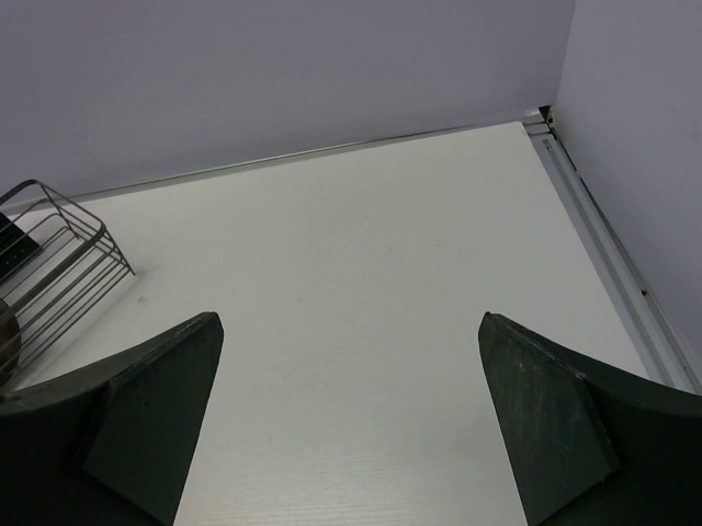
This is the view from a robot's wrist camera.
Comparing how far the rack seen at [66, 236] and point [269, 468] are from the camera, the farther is the rack seen at [66, 236].
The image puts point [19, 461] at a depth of 6.0 cm.
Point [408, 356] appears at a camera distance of 49.0 cm.
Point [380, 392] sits 47.4 cm from the camera.
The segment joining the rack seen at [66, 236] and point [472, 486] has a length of 75.0 cm.
